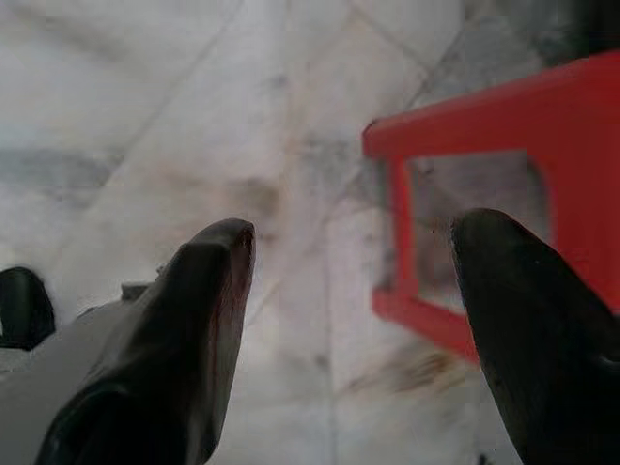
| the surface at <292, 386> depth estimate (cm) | 68.6 |
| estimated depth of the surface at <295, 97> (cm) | 63.3 |
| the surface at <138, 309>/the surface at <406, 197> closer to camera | surface at <138, 309> |
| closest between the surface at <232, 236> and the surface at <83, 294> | surface at <232, 236> |
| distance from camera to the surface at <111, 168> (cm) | 60.5 |
